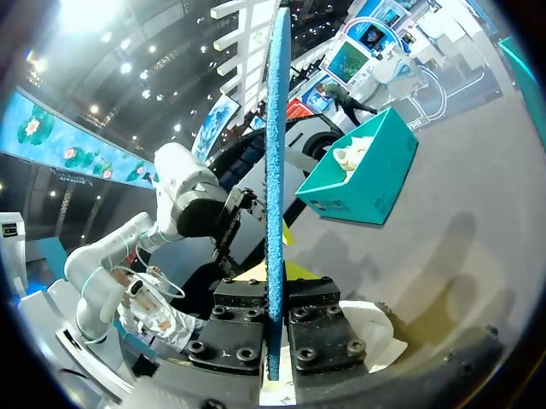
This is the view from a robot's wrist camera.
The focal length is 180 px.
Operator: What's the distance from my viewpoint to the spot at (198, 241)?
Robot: Around 237.5 cm.
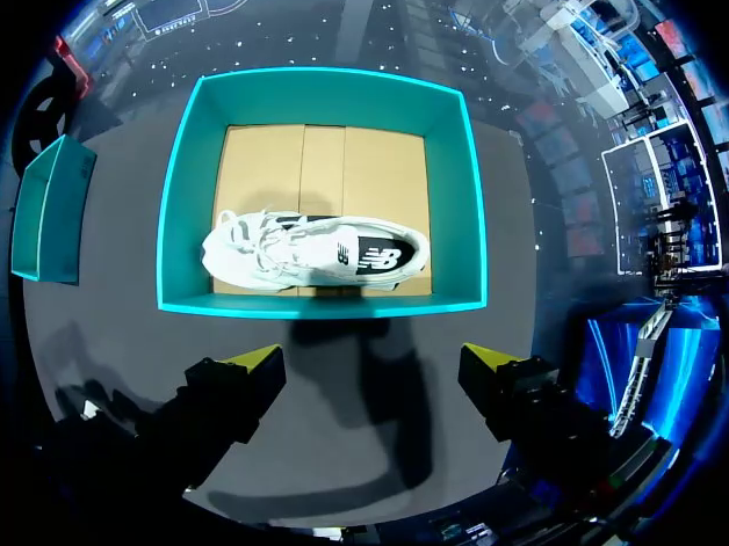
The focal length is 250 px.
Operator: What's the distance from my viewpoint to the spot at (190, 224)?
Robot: Around 26.1 cm.
